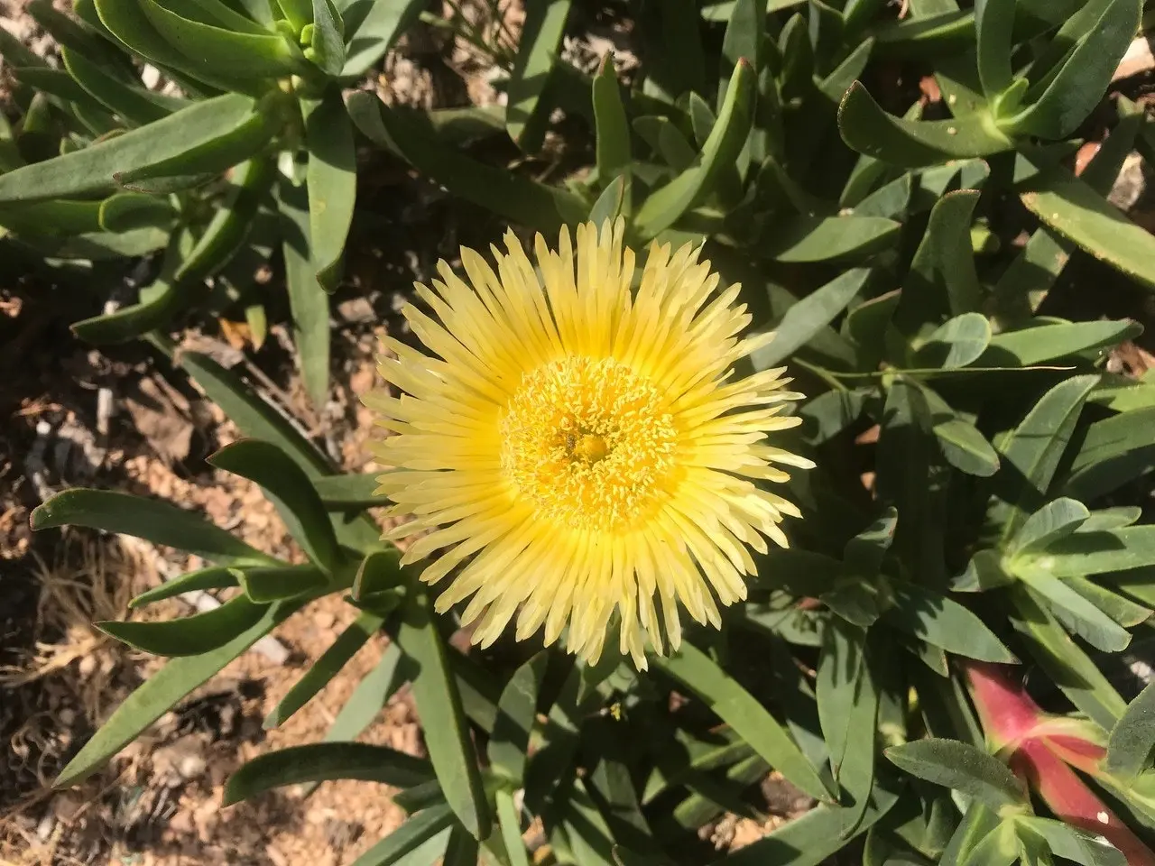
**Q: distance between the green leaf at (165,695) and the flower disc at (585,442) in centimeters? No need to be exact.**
10 centimetres

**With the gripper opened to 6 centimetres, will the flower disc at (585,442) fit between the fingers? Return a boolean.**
false

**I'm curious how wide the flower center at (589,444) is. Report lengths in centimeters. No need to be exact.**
3 centimetres

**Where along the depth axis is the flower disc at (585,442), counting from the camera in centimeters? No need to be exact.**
26 centimetres

